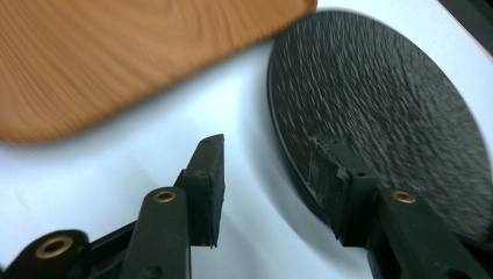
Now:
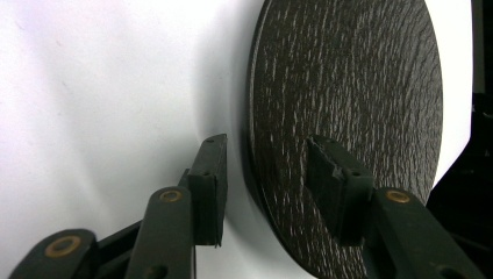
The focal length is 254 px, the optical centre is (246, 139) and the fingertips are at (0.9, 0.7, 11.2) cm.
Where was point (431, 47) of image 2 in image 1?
[411, 47]
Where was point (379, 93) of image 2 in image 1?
[386, 100]
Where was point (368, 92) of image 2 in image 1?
[374, 103]
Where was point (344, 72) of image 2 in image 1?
[347, 99]
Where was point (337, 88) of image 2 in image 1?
[347, 113]
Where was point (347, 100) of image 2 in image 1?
[359, 117]
